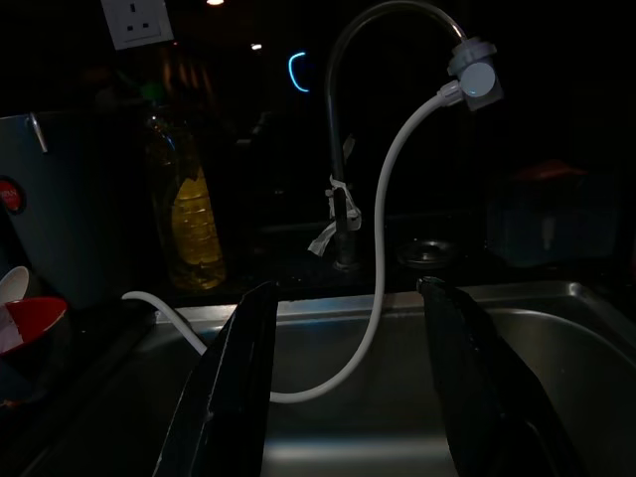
The spot at pixel (5, 359) has a depth from the camera of 30.1 centimeters.
From the viewpoint of this photo, the spot at pixel (183, 445) is 6.0 centimeters away.
The spot at pixel (597, 202) is at a depth of 45.2 centimeters.
